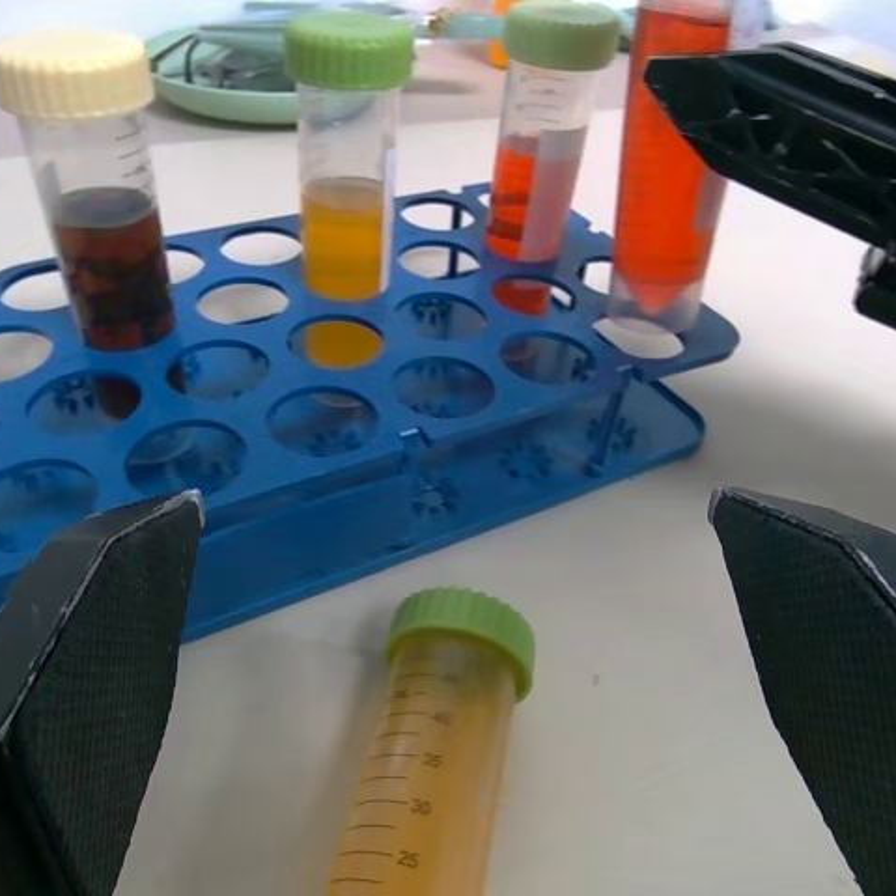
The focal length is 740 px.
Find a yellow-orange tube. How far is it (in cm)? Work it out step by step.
Pixel: (430, 758)
Edges: (373, 736), (504, 766)
Size in pixels = √((504 - 373)² + (766 - 736)²) = 134 px
Real size ≈ 2.7 cm
Depth = focal length × real size / size in pixels = 740 × 2.7 / 134 = 14.9 cm
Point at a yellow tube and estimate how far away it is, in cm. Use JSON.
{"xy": [350, 195], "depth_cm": 21.0}
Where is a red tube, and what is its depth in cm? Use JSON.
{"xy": [547, 144], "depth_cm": 22.9}
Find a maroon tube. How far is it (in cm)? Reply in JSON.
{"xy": [101, 223], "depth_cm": 18.3}
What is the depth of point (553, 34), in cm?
20.6
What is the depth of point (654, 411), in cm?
25.9
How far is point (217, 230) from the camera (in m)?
0.26
